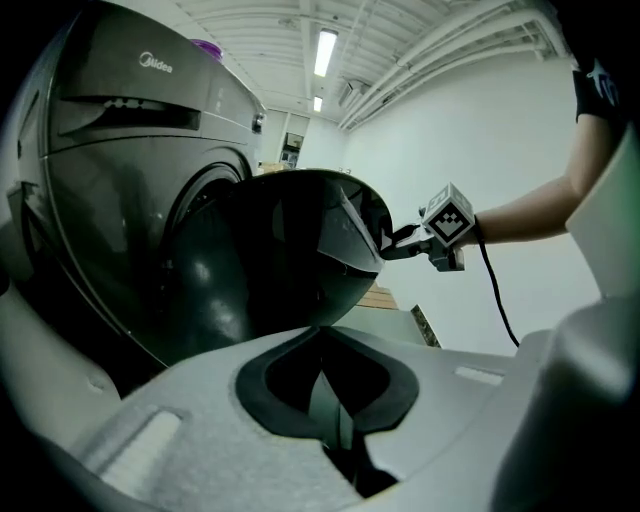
### what depth is the spot at (400, 170) at
[centimeters] Just the number.
159

### Estimate the distance from the camera to the spot at (367, 166). [centimeters] Just the number.
254

### Range to the spot at (382, 164)? [centimeters] Just the number.
203

### What depth would a depth sensor at the camera report for the spot at (242, 155)? [centimeters] Just the number.
33

### Depth-wise, which is further back, the spot at (391, 353) or the spot at (391, 171)?
spot at (391, 171)

